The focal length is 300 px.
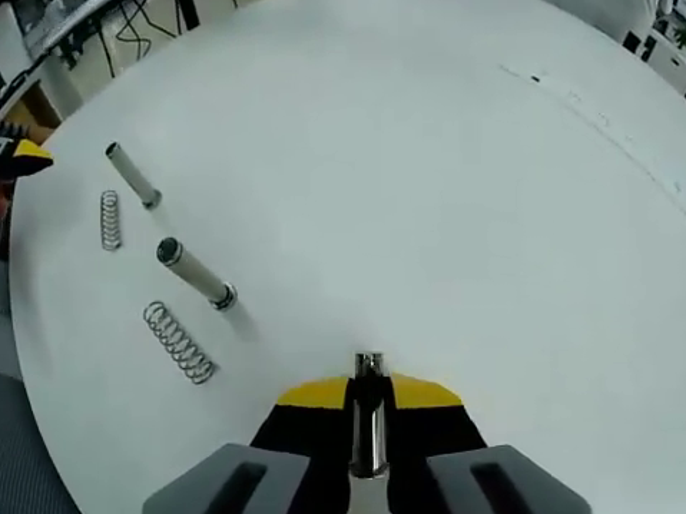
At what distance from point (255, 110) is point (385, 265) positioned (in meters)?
0.178

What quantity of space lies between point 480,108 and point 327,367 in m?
0.238

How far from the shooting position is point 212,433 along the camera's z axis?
5.04 inches

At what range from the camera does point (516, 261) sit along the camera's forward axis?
0.159m

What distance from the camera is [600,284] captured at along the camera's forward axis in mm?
147

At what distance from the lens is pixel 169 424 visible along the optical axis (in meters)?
0.129

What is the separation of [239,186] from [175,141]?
0.332ft

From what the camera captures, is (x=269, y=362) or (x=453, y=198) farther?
(x=453, y=198)

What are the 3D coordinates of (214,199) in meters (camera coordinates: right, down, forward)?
(-0.088, -0.038, 0.192)

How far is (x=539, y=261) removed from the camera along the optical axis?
158 mm

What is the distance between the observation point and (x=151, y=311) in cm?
15.9

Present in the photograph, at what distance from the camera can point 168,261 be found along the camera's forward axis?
0.357 ft

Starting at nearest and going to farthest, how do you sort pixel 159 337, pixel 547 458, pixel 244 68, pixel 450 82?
pixel 547 458 < pixel 159 337 < pixel 450 82 < pixel 244 68

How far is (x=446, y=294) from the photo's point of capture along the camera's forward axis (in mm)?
154

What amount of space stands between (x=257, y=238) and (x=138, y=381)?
117 millimetres

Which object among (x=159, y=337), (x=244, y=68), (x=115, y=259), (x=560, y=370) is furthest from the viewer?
(x=244, y=68)

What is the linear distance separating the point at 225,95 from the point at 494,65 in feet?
0.964

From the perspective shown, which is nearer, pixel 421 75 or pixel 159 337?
pixel 159 337

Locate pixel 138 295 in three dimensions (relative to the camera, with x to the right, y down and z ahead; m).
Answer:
(-0.133, 0.026, 0.164)

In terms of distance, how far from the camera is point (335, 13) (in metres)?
0.339

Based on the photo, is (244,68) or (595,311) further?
(244,68)

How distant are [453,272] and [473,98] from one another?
17.8 cm

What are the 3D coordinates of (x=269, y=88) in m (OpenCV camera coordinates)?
(-0.071, -0.158, 0.249)
